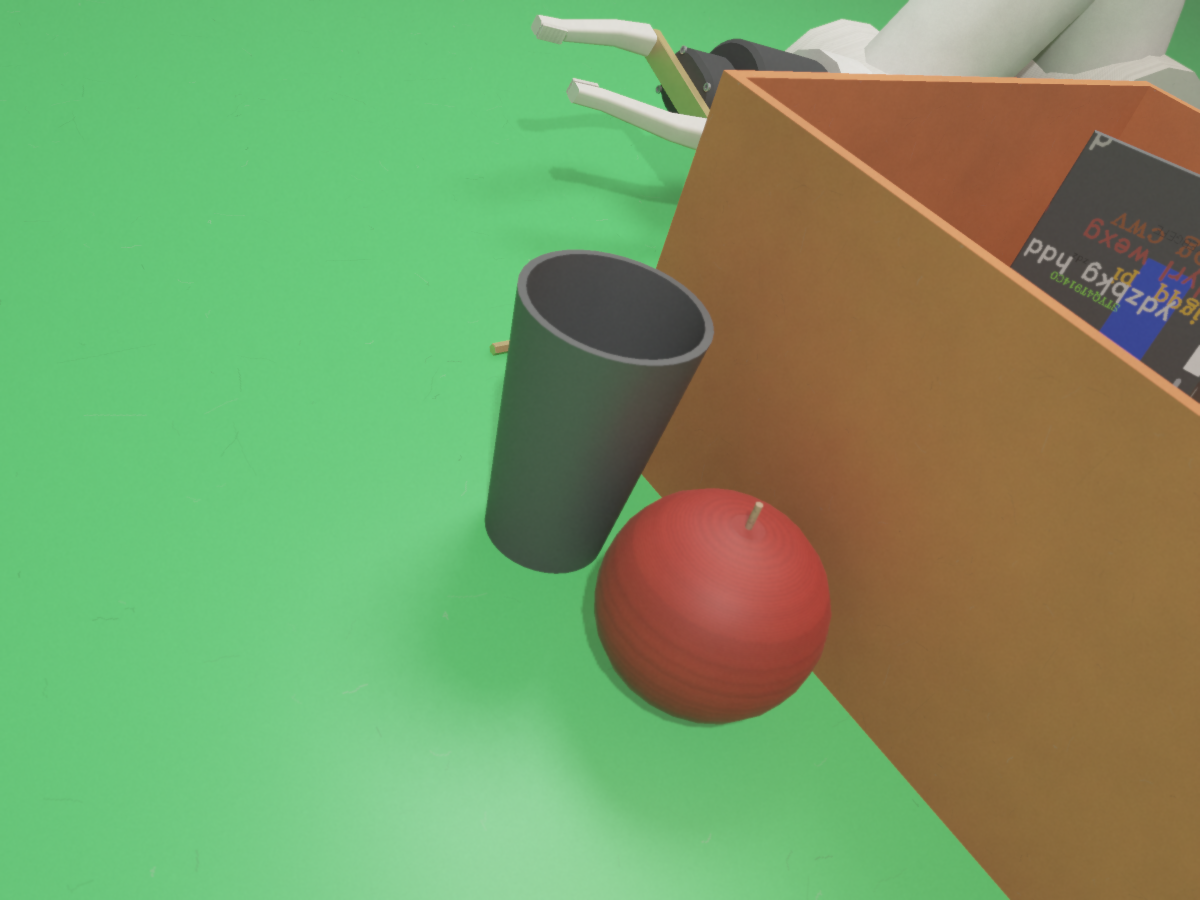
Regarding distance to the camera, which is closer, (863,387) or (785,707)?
(863,387)

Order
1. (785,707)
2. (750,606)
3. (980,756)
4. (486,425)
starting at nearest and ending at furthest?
(750,606) → (980,756) → (785,707) → (486,425)

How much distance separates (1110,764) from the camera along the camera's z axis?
0.315 m

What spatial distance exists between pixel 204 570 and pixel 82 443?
0.078m

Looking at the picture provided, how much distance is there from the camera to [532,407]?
1.192 ft

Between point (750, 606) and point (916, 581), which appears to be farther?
point (916, 581)

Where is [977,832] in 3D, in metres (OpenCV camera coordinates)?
(0.126, 0.128, 0.360)

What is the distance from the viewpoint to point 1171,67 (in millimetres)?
669

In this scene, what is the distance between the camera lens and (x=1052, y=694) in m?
0.327

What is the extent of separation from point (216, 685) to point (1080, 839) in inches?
10.67

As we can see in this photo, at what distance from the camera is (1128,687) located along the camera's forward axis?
1.005 feet

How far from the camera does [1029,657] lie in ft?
1.086

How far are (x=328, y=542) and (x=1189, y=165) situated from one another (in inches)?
18.21

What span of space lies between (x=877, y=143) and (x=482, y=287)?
211 millimetres

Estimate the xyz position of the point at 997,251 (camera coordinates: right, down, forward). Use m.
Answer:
(0.214, -0.107, 0.579)

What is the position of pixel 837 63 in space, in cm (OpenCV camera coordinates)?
(14.8, -24.1, 66.9)

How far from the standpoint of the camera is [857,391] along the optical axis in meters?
0.367

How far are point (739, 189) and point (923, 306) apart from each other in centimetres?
9.1

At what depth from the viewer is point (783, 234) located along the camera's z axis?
0.381 m

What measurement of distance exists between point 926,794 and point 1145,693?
97mm

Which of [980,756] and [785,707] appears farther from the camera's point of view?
[785,707]

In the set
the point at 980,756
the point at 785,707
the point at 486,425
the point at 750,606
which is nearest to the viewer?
the point at 750,606

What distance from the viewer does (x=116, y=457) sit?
399mm
